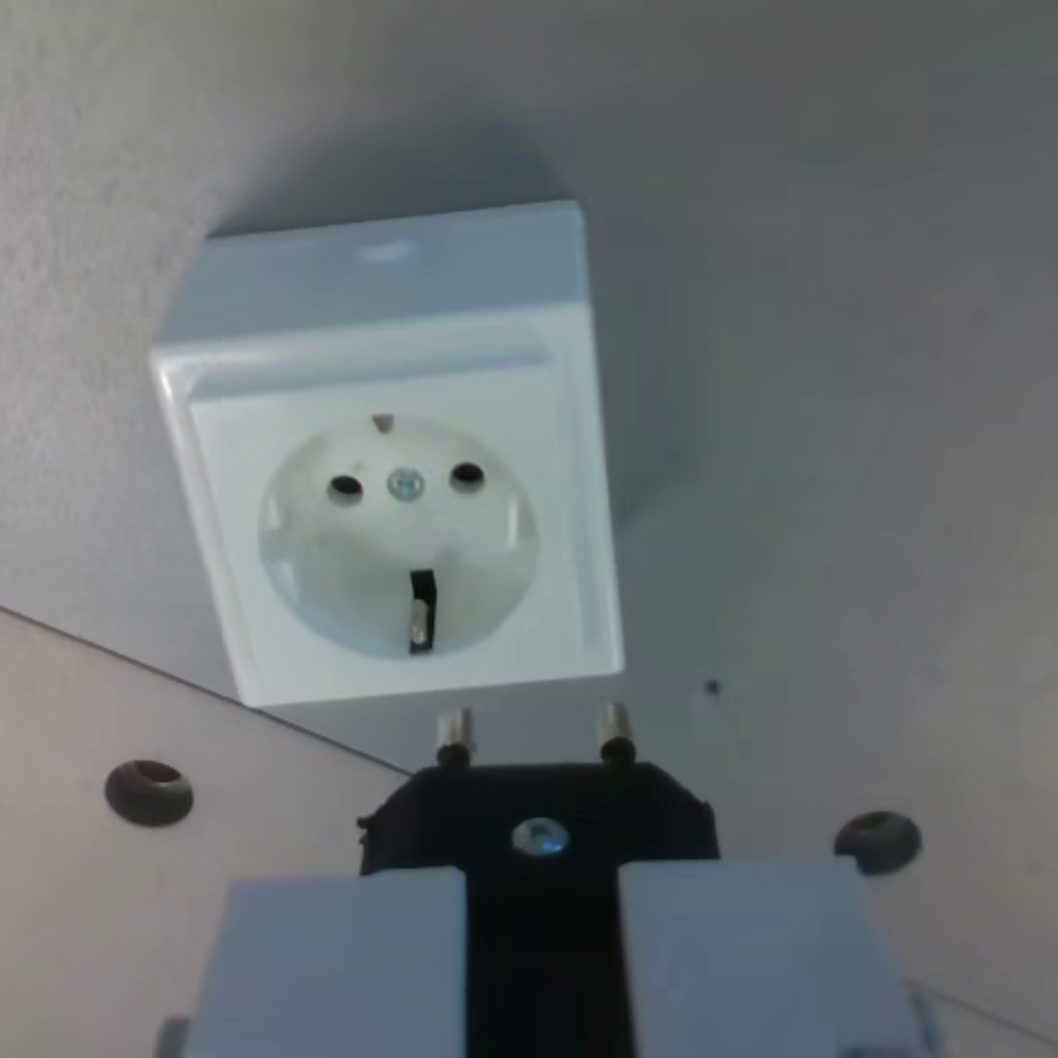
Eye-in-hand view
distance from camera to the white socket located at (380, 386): 18.0 cm
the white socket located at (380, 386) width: 5.9 cm
